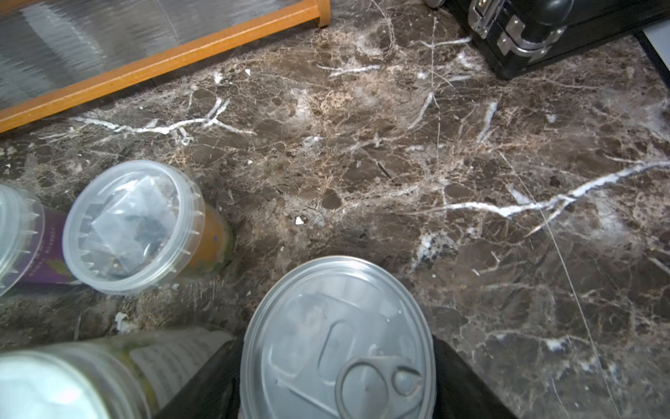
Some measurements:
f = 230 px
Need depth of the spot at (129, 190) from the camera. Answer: 132 mm
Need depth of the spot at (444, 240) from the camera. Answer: 173 mm
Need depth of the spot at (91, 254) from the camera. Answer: 124 mm
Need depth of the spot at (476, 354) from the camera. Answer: 151 mm
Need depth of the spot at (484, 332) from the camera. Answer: 155 mm
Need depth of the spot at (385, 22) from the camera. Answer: 238 mm
